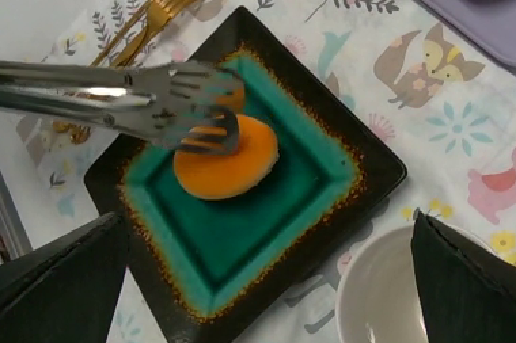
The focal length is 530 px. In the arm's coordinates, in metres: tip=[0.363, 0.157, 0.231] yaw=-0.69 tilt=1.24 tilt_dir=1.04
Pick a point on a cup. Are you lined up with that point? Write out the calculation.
Cup: at (378, 309)
Spot straight below the gripper: (393, 276)
Offset right in the image ≈ -0.009 m
Offset up in the image ≈ -0.015 m
Image right, in the arm's axes = (cos(yaw), sin(yaw)) = (cos(-0.69), sin(-0.69)) = (0.771, -0.637)
Image up, in the arm's axes = (-sin(yaw), cos(yaw)) = (0.637, 0.771)
Move = offset right × image right + offset up × image up = -0.009 × (0.771, -0.637) + (-0.015) × (0.637, 0.771) = (-0.016, -0.006) m
Goal = tip + move = (0.363, 0.157) + (-0.016, -0.006) = (0.347, 0.151) m
Length of the move = √((-0.016)² + (-0.006)²) = 0.017 m
Lined up (within 0.02 m)? 0.017 < 0.02, so yes
